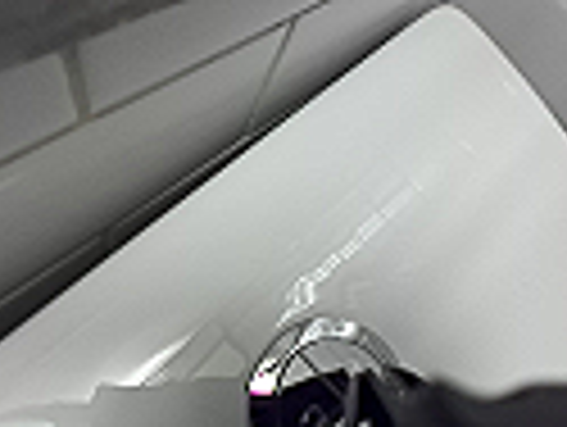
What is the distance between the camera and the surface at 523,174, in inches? It's 8.2 inches away.
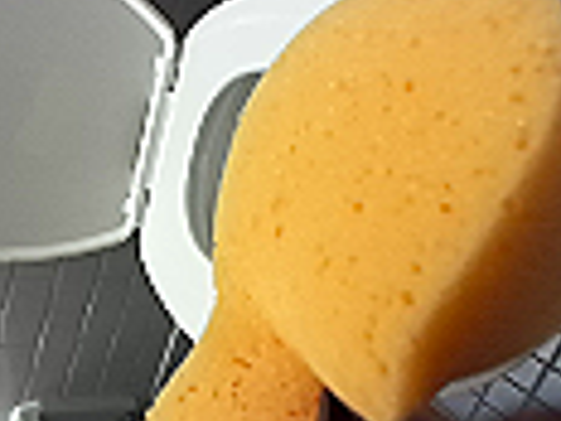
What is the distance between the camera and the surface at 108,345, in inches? It's 39.6 inches away.
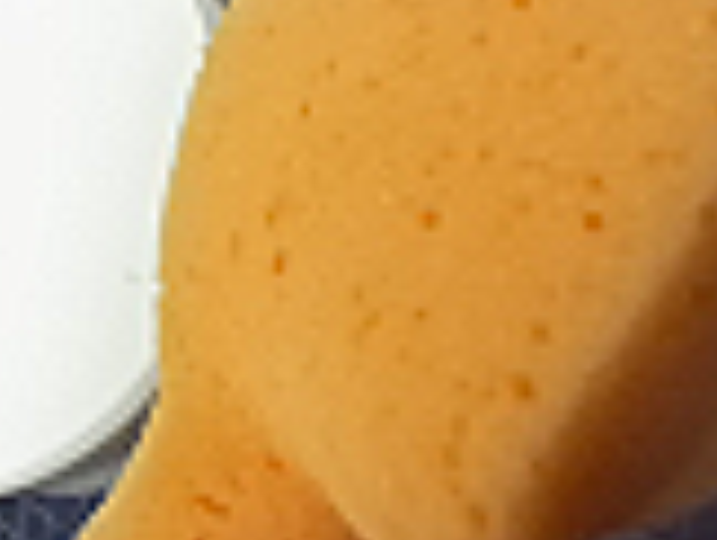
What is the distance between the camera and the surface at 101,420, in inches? It's 10.7 inches away.
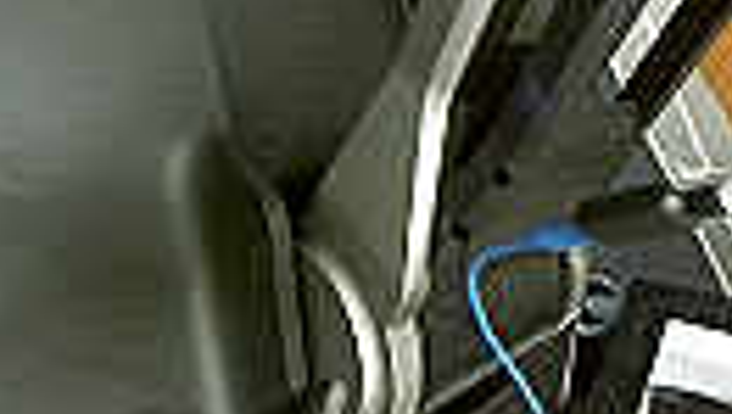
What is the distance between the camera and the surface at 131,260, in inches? It's 9.8 inches away.
